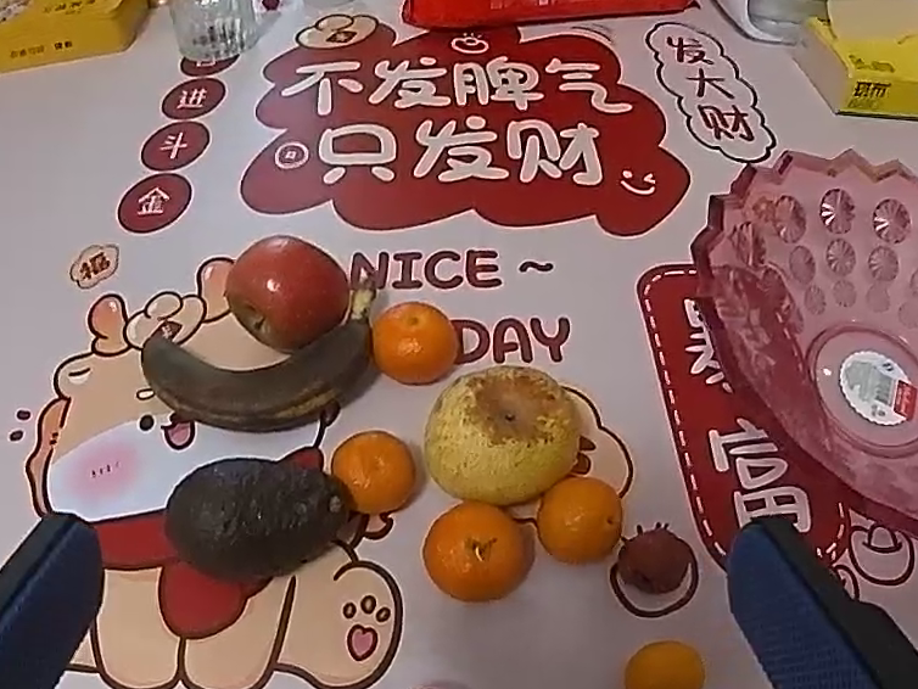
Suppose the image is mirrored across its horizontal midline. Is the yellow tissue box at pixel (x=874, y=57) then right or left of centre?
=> right
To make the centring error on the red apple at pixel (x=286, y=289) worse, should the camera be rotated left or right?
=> right
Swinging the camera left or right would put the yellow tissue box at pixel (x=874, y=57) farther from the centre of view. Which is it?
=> left
